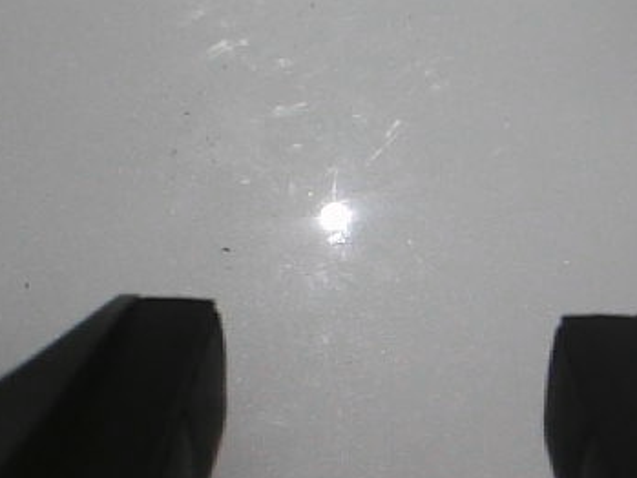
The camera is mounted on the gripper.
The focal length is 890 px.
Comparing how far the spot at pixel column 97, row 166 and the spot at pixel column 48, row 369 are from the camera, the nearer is the spot at pixel column 48, row 369.
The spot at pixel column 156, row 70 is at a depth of 39.4 centimetres.
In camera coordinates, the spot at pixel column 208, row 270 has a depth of 34.3 centimetres.
